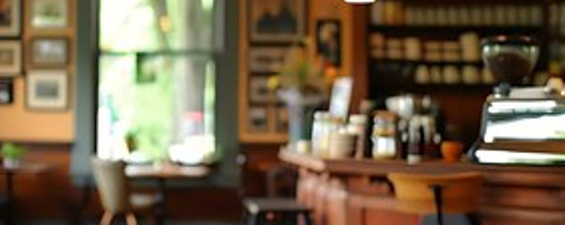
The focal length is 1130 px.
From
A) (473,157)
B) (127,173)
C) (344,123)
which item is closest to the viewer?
(473,157)

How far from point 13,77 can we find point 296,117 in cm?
350

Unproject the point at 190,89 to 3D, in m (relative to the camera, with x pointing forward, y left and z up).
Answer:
(11.00, 0.90, 0.23)

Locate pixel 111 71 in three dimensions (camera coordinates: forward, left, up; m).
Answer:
(10.98, 1.67, 0.40)

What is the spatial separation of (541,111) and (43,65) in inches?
252

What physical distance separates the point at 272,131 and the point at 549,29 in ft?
9.02

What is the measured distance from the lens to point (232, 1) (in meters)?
10.8

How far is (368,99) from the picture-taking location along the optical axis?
33.6ft

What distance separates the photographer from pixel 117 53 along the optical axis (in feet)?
36.0

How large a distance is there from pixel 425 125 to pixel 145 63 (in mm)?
5278

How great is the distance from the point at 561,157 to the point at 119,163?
5.19 meters

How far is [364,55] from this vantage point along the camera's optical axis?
10.1 m

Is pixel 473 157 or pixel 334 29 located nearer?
pixel 473 157

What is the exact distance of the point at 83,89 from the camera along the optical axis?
1072cm

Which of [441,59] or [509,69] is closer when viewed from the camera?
[509,69]

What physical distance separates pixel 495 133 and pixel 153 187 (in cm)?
570

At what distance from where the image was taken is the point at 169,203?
35.3 ft

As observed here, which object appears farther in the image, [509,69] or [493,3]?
[493,3]

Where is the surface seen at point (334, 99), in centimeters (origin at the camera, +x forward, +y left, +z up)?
(814, -37, 9)

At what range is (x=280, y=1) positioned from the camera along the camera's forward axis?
10.8m

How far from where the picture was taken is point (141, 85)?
36.1ft

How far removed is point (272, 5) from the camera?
10.9 metres

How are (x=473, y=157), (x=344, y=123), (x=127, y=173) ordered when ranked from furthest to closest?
(x=127, y=173) → (x=344, y=123) → (x=473, y=157)
